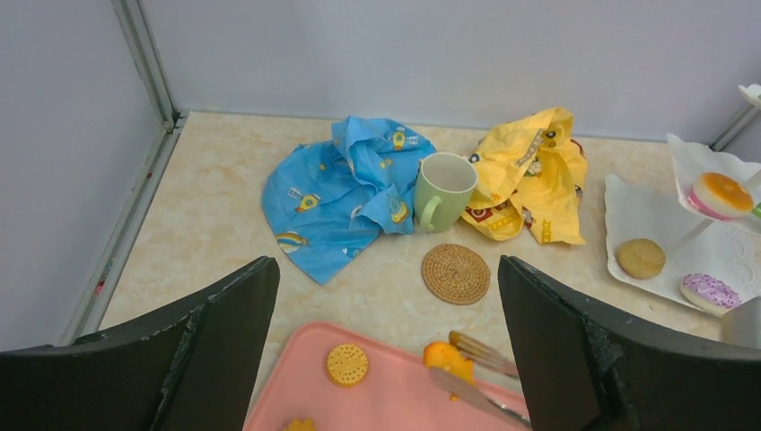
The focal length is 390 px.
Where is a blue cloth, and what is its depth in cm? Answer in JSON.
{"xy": [339, 189], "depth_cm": 60.7}
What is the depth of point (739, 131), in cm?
85.9
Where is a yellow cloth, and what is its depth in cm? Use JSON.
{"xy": [527, 159], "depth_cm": 61.2}
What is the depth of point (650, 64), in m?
0.735
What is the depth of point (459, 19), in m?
0.646
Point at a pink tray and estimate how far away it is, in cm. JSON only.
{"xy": [397, 401], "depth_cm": 42.8}
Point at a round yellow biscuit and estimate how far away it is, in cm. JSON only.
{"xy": [347, 365], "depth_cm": 43.8}
